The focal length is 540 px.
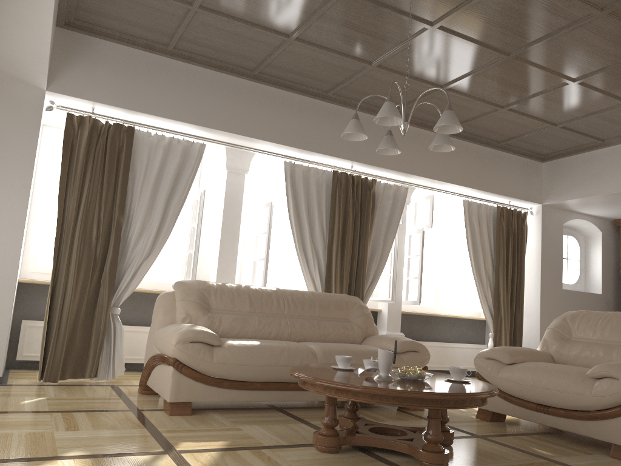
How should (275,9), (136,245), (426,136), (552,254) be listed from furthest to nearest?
(552,254) > (426,136) > (136,245) > (275,9)

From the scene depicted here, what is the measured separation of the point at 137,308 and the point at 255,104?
2323 mm

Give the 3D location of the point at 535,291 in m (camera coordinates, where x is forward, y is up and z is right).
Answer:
(6.85, -0.75, 2.87)

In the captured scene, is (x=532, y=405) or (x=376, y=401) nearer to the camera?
(x=376, y=401)

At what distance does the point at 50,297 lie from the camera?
14.3 ft

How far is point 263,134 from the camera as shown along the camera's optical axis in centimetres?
518

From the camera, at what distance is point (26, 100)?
4.25 metres

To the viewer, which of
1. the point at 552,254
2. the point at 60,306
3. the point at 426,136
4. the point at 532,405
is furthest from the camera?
the point at 552,254

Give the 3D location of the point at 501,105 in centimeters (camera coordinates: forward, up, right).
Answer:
(541, 128, 192)

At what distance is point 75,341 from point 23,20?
245 cm

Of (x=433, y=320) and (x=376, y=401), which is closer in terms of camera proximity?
(x=376, y=401)

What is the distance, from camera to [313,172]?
220 inches

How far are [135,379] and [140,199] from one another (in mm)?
1597

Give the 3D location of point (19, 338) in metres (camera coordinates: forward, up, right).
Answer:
(4.86, -0.96, -2.63)

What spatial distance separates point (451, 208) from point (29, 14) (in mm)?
5785

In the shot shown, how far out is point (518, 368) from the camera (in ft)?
12.7

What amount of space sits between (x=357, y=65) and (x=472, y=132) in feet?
6.85

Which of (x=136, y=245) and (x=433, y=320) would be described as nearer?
(x=136, y=245)

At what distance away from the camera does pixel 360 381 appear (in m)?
2.70

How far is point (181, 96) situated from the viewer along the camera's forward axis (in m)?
4.83

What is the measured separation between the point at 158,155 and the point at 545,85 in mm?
3565

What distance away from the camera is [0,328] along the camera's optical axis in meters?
4.03

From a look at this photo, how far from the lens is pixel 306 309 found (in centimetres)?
458
